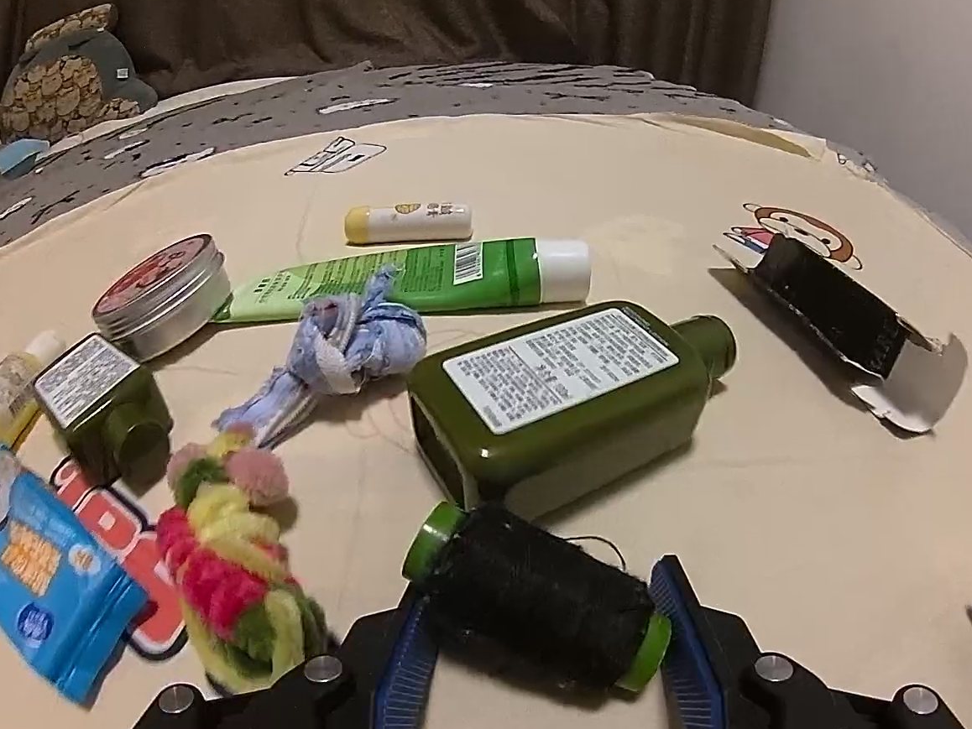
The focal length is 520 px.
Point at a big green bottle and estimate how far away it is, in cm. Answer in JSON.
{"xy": [577, 396], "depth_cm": 12.7}
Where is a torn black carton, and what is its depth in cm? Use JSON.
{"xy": [844, 314], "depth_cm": 18.2}
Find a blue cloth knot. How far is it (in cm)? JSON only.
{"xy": [355, 339], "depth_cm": 15.2}
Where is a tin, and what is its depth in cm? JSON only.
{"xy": [162, 299], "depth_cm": 15.5}
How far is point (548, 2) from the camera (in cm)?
105.2
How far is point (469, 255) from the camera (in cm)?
20.3
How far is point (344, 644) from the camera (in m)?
0.083
